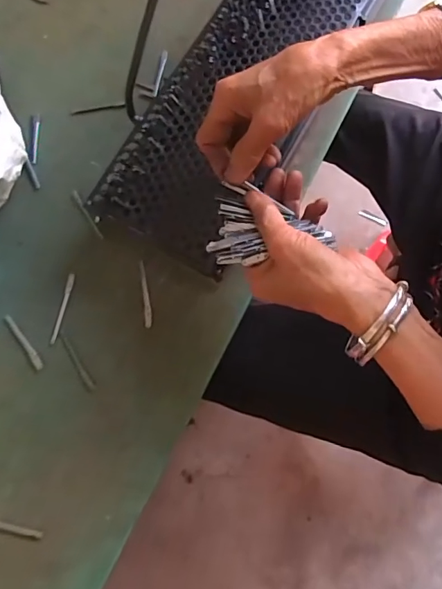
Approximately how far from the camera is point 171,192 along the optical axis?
0.428 m

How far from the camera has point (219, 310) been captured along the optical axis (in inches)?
18.43

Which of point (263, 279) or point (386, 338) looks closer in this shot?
point (386, 338)

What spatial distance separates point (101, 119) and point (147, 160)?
0.463ft

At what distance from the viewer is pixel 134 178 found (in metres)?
0.429

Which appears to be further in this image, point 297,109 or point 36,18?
point 36,18

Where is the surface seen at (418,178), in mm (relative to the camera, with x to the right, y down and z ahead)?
(246, -146, 513)

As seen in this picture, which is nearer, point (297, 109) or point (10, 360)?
point (297, 109)

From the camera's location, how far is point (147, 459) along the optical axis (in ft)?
1.582

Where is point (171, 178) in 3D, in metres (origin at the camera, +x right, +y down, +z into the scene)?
(-0.044, -0.115, 0.428)

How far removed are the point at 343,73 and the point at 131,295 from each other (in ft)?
1.011

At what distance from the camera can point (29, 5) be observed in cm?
56.5

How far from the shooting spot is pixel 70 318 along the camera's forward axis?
20.18 inches

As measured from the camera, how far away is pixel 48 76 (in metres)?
0.542

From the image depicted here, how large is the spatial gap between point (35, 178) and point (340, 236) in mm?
714

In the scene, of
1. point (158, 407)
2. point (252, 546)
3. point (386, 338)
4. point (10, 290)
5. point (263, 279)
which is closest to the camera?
point (386, 338)

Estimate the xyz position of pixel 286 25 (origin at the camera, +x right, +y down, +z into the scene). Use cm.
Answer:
(6.4, -27.5, 40.6)

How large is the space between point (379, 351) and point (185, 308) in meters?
0.227

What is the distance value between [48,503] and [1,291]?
20.6 centimetres

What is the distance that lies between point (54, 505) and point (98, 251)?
0.749ft

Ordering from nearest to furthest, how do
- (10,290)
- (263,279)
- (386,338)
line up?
(386,338)
(263,279)
(10,290)

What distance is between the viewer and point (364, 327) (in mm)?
300

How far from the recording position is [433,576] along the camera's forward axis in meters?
0.973
